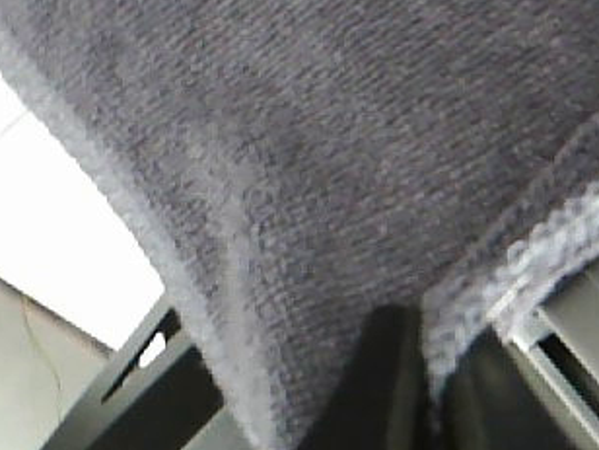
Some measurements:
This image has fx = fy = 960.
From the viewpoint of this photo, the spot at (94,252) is 49.3cm away.
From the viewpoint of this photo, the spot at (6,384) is 93.9cm away.
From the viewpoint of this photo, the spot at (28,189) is 45.4cm away.
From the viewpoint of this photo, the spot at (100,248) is 49.2cm away.
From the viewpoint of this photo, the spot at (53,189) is 45.8cm away.
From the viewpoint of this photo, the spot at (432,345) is 10.6cm away.
